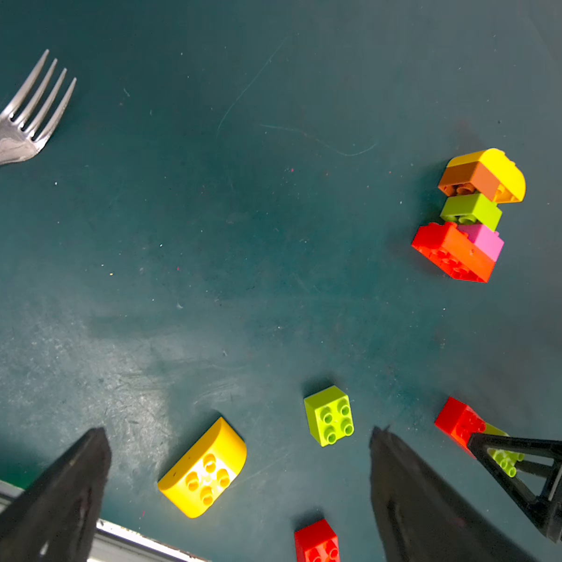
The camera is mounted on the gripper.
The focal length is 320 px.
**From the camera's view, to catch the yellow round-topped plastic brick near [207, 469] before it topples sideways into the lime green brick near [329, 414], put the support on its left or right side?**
Right

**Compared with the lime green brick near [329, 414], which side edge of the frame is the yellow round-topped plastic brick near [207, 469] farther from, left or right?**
Right

